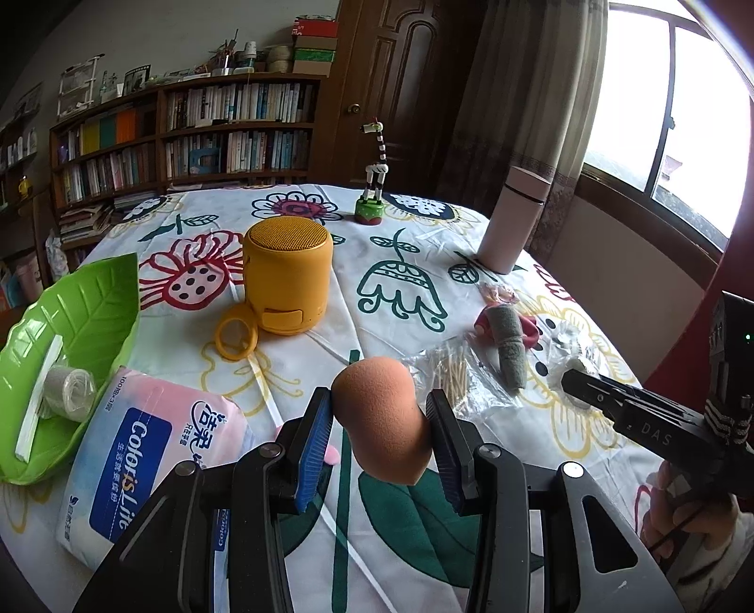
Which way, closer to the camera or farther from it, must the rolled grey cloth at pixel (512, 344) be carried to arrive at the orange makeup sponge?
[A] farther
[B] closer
[B]
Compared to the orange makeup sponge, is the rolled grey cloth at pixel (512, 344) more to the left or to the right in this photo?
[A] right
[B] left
[A]
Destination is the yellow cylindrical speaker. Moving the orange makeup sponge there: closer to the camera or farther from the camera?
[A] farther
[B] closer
[A]
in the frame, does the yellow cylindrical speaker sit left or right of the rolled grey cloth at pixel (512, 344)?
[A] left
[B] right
[A]
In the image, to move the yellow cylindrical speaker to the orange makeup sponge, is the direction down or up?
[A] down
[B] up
[A]
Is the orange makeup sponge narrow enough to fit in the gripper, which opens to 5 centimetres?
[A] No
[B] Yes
[B]
